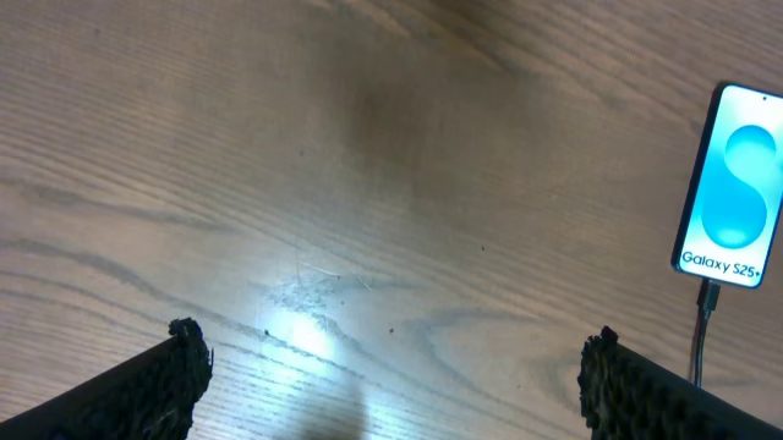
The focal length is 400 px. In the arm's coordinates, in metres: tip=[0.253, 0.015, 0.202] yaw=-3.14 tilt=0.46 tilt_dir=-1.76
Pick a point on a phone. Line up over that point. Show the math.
Phone: pixel (735, 191)
Going straight down, the gripper lands at: (367, 261)
Offset right in the picture ≈ 0.301 m
Offset up in the picture ≈ 0.060 m
Picture right, in the arm's axes = (cos(yaw), sin(yaw)) = (cos(-3.14), sin(-3.14)) = (-1.000, -0.002)
Picture up, in the arm's axes = (-sin(yaw), cos(yaw)) = (0.002, -1.000)
Move = offset right · picture right + offset up · picture up = 0.301 · (-1.000, -0.002) + 0.060 · (0.002, -1.000) = (-0.301, -0.061) m
Target = tip + move = (0.253, 0.015) + (-0.301, -0.061) = (-0.048, -0.046) m
Length of the move = √((-0.301)² + (-0.061)²) = 0.307 m
Lined up to begin with (within 0.02 m)? 0.307 ≥ 0.02, so no
